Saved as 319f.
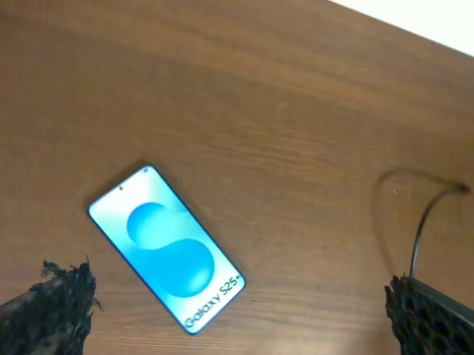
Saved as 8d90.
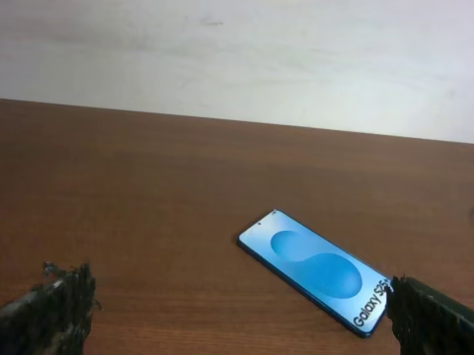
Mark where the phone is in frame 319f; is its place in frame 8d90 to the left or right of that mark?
right
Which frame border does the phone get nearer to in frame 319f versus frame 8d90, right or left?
left
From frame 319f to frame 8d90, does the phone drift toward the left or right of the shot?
right
